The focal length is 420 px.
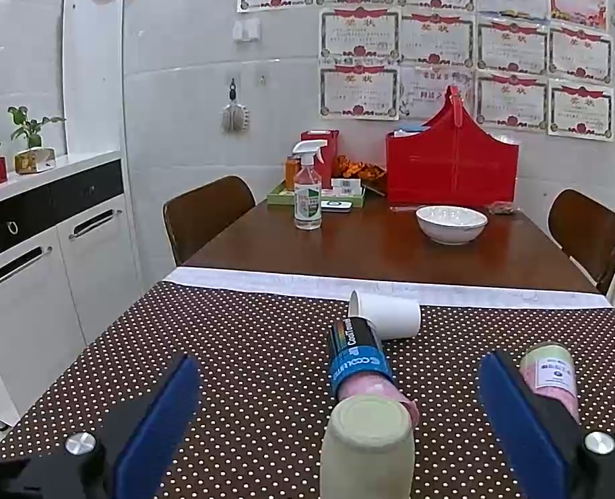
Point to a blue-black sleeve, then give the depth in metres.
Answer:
(360, 360), 0.420 metres

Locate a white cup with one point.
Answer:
(388, 317)

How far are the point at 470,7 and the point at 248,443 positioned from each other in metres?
1.45

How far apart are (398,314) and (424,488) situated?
9.82 inches

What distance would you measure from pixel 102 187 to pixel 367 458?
156.9 cm

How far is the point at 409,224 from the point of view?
3.488ft

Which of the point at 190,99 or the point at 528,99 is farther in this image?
the point at 190,99

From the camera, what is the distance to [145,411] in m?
0.09

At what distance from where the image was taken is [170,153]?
1598 mm

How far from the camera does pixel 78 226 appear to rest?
1.38m

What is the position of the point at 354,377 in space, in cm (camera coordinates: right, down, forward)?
(4.7, 13.1, 40.6)

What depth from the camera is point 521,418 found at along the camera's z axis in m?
0.08

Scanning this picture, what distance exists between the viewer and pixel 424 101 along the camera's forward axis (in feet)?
4.40

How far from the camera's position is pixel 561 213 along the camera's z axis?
45.23 inches

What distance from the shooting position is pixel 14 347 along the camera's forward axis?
105.5 centimetres

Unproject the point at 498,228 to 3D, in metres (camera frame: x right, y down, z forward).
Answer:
(0.506, -0.057, 1.022)

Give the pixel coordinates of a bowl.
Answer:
[452, 223]

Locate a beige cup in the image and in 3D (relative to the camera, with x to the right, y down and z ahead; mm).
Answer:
(366, 463), at (40, 151, 262)

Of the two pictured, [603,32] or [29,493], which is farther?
[603,32]

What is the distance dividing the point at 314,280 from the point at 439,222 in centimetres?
32.9

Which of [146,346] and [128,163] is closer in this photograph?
[146,346]
